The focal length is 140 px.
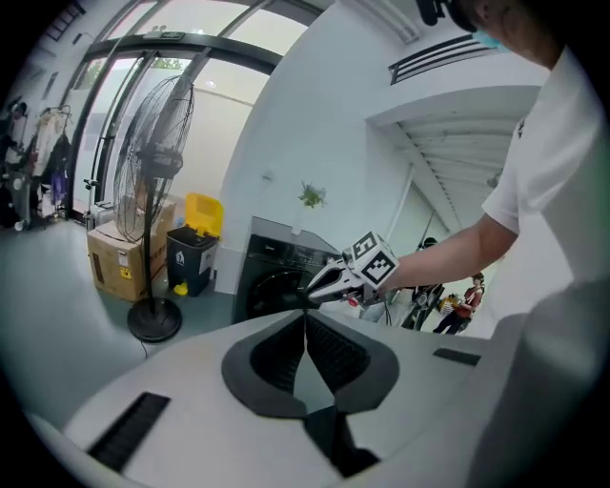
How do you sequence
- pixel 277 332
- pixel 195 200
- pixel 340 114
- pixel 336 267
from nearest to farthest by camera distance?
pixel 277 332
pixel 336 267
pixel 195 200
pixel 340 114

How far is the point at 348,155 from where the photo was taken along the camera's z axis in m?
1.41

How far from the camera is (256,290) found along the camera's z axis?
2.523ft

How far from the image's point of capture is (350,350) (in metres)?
0.07

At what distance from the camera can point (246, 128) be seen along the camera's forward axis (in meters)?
1.01

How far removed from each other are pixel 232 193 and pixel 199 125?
89.0 centimetres

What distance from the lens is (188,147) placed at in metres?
1.07

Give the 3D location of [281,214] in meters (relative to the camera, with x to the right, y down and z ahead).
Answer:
(-0.220, -0.272, 1.377)

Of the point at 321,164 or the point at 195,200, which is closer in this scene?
the point at 195,200

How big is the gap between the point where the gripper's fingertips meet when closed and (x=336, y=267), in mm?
209

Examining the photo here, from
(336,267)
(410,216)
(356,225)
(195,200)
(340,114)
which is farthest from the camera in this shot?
(410,216)

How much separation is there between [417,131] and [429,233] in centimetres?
262.2

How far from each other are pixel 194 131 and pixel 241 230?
1186 mm

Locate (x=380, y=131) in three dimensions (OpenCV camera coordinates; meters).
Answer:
(0.977, -1.430, 1.436)

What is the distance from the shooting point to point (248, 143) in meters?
1.07

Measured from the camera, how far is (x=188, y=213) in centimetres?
108.3

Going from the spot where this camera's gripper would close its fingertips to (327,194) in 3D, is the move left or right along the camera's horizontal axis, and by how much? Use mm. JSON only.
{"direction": "right", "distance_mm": 239}

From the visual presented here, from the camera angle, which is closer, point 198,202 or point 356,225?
point 198,202

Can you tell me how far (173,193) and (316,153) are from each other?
1544 mm

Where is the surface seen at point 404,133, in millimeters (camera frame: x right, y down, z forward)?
(1352, -1472, 1428)

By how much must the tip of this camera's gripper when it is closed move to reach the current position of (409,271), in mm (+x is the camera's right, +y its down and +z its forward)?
(208, 5, 145)

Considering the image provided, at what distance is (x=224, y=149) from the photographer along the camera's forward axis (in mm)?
1162

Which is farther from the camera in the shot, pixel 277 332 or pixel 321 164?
pixel 321 164

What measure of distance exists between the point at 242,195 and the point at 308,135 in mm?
854

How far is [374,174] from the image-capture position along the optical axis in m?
1.61

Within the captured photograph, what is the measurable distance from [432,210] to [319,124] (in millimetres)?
3213

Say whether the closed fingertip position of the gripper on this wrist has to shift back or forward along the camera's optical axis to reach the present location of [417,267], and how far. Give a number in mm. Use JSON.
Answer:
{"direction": "forward", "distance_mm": 138}
